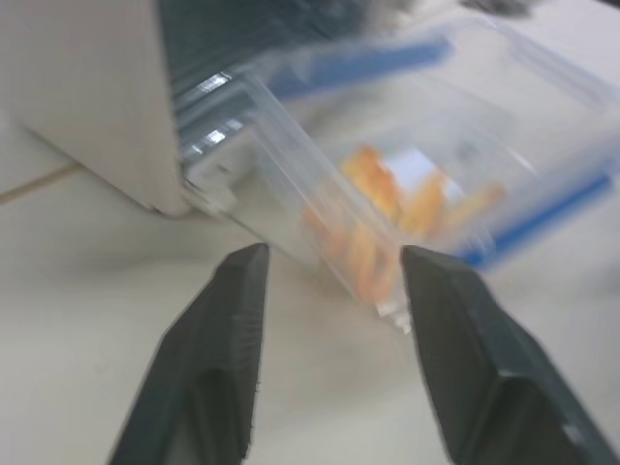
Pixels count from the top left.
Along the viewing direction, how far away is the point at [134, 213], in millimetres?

250

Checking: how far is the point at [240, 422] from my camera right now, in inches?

2.7

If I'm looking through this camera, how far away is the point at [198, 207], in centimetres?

24.3

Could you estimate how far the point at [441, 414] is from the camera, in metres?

0.074

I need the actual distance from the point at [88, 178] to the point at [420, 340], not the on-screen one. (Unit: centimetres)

26.5

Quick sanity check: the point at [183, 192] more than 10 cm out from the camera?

Yes

